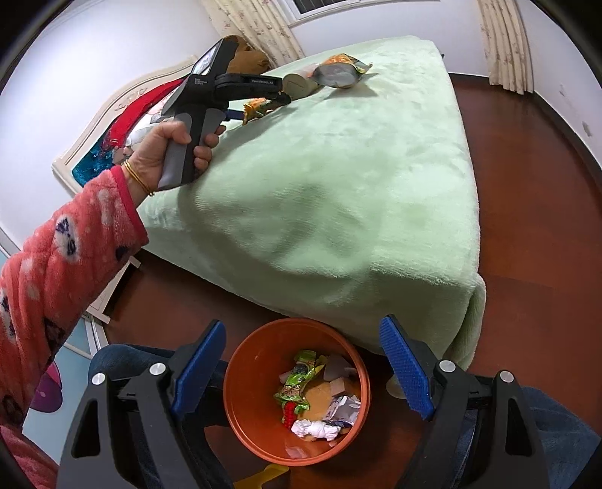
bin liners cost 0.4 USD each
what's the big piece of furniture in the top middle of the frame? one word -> Bed
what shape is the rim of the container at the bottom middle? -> The rim is round.
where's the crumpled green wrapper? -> in the orange bin
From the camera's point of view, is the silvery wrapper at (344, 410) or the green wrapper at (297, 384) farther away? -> the green wrapper
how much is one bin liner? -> One bin liner costs 0.4 USD.
